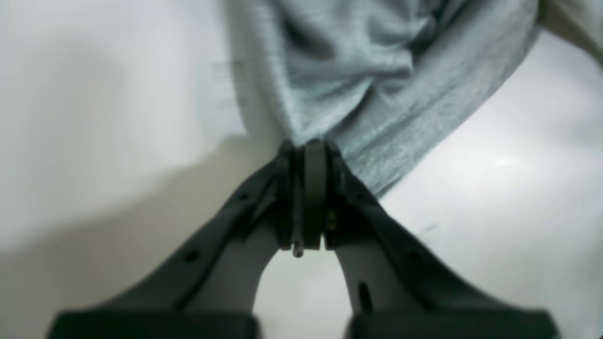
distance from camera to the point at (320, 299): 5.0 in.
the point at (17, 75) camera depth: 4.7 in.
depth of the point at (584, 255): 5.6 in.
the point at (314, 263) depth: 5.1 in.
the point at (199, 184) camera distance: 4.9 in.
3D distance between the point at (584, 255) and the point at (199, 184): 8.5 in.
